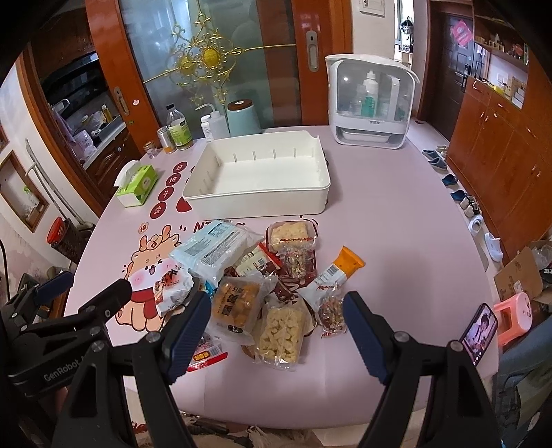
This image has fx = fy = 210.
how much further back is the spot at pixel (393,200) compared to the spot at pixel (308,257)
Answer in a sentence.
The gap is 0.090 m.

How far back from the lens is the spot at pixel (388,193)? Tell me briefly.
0.476 m, roughly.

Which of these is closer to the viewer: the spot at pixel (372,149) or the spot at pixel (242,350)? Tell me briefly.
The spot at pixel (242,350), I think.

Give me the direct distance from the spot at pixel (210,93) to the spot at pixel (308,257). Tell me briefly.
Close to 0.717 m.

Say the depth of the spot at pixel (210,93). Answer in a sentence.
It's about 0.640 m away.

